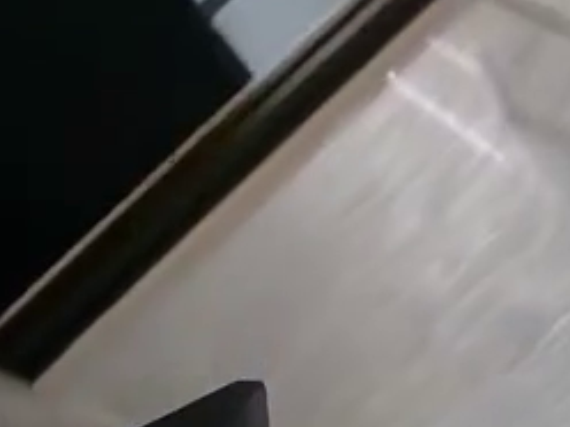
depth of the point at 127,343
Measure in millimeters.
334 millimeters
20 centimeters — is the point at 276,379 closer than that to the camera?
no
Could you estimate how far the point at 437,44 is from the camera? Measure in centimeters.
33.8 centimeters
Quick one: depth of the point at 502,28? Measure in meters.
0.325 meters
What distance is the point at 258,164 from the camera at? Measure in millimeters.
356 millimeters
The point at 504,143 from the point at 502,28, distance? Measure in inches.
2.4 inches
